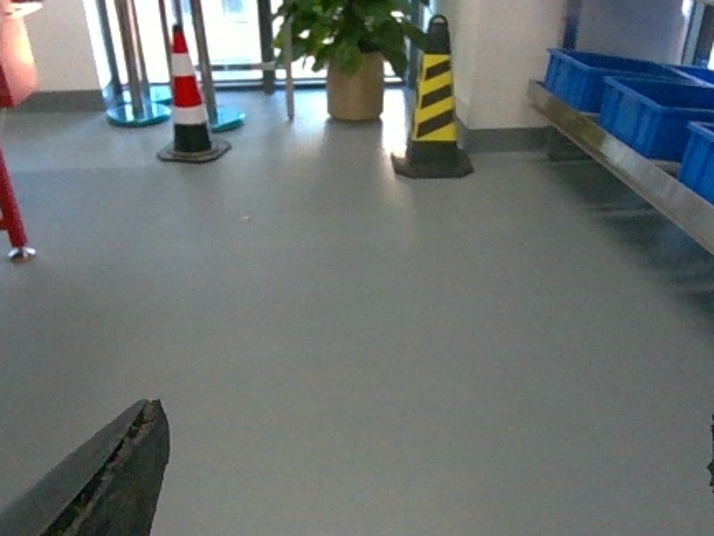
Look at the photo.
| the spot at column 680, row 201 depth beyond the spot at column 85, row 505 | 5.5 feet |
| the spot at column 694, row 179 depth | 5.7 feet |
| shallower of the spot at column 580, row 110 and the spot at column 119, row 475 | the spot at column 119, row 475 |
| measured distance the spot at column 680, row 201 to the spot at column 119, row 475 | 6.2 feet |
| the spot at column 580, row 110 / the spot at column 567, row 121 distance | 0.2 feet |
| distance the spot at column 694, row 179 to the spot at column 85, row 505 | 6.3 feet |
